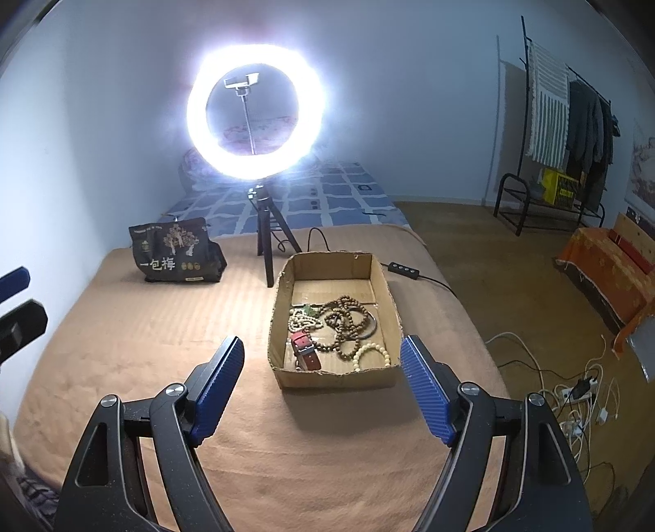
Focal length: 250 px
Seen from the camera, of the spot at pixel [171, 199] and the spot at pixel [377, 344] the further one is the spot at pixel [171, 199].
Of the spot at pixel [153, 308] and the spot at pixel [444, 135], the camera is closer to the spot at pixel [153, 308].
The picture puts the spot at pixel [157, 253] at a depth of 499 millimeters.
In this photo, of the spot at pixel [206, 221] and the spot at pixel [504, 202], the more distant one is the spot at pixel [504, 202].
